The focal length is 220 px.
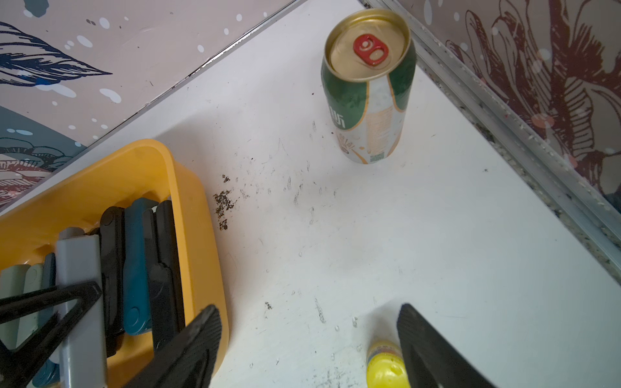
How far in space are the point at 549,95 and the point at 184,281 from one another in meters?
0.37

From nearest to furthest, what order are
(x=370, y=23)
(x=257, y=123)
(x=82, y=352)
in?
(x=370, y=23)
(x=82, y=352)
(x=257, y=123)

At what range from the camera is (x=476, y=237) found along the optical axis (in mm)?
195

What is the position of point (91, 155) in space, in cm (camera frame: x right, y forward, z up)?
(-36.4, 36.4, 5.6)

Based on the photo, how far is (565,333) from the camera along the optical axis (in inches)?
6.48

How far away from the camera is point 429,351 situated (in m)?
0.07

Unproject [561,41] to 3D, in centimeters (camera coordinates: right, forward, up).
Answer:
(20.8, 17.9, 11.5)

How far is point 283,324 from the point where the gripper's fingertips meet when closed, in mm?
144

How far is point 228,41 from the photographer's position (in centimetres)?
37.3

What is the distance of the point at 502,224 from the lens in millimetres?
193

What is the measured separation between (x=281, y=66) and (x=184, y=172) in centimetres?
19.1

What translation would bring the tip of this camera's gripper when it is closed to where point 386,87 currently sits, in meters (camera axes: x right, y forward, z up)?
(0.048, 0.042, 0.111)

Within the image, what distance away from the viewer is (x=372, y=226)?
22.0 centimetres

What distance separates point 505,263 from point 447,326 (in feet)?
0.23

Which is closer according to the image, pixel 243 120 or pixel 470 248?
pixel 470 248

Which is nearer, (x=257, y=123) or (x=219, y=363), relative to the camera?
(x=219, y=363)

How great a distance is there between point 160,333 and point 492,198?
312 mm

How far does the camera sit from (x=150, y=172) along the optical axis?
0.879 feet

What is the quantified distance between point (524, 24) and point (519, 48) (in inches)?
0.84

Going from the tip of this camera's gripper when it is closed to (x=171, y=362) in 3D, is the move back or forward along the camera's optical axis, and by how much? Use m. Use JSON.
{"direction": "back", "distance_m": 0.030}

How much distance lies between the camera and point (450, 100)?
23.6 centimetres

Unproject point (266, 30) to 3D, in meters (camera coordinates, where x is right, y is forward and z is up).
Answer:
(-0.067, 0.337, 0.231)

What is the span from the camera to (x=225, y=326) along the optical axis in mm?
211

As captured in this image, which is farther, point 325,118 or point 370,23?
point 325,118

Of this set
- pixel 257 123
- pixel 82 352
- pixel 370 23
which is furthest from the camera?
pixel 257 123

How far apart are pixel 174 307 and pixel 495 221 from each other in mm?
291

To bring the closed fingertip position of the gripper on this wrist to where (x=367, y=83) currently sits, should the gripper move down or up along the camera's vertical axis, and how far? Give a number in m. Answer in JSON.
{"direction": "up", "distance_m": 0.112}
